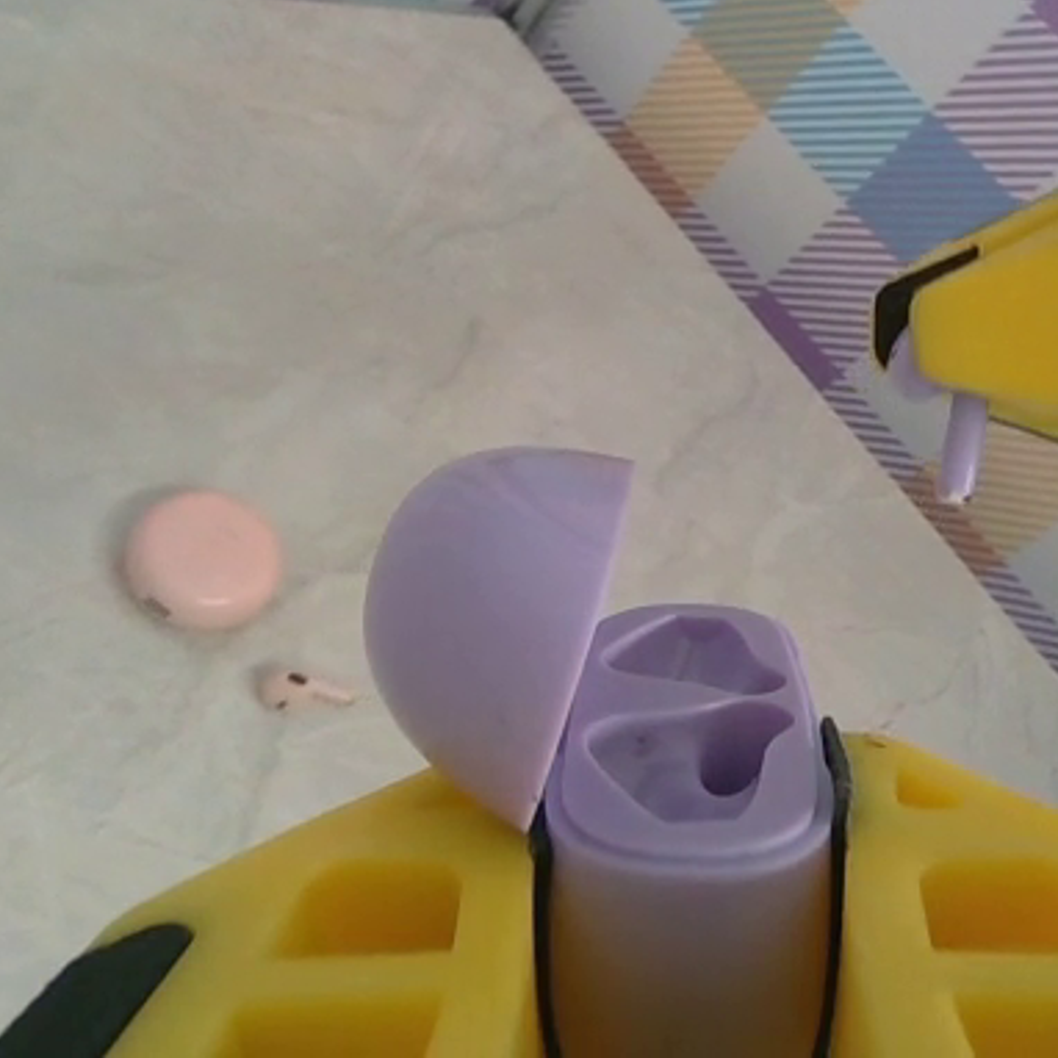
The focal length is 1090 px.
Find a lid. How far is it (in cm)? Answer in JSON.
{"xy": [491, 566], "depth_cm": 7.2}
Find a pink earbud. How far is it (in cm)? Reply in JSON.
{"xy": [283, 691], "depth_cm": 35.1}
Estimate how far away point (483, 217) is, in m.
0.621
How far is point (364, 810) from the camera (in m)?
0.075
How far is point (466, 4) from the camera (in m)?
0.828
